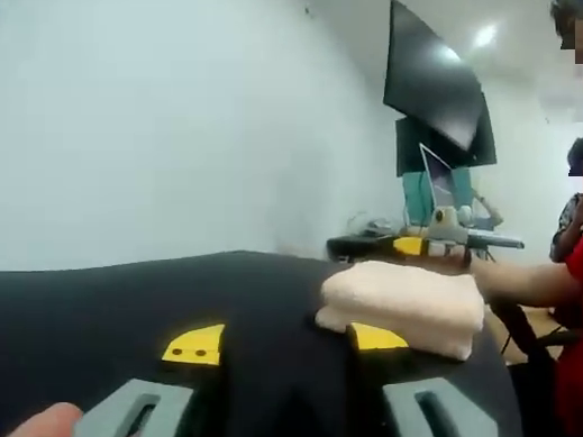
[INFO] range to point (148, 226) (cm): 52.4
[INFO] Euclidean point (295, 155)–point (438, 82) (cm): 62.3
[INFO] far object point (438, 82) vs point (295, 155): point (295, 155)
[INFO] sensor-to-point (189, 310) distance (cm): 26.6
[INFO] viewer distance to point (152, 43) (cm): 45.3
